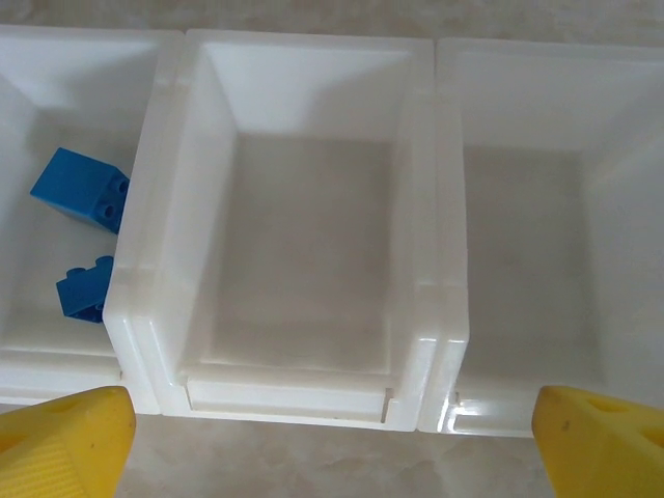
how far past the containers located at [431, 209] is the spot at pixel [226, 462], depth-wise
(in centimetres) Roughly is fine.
The difference in camera distance, the spot at pixel [226, 462] minus the containers located at [431, 209], is 5 centimetres.
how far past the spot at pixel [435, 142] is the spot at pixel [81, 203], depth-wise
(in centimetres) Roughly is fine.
The difference in camera distance, the spot at pixel [81, 203] minus the spot at pixel [435, 142], is 4 centimetres.
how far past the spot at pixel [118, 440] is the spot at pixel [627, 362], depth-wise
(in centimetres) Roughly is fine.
The difference in camera distance, the spot at pixel [627, 362] minus the spot at pixel [118, 440], is 12 centimetres.
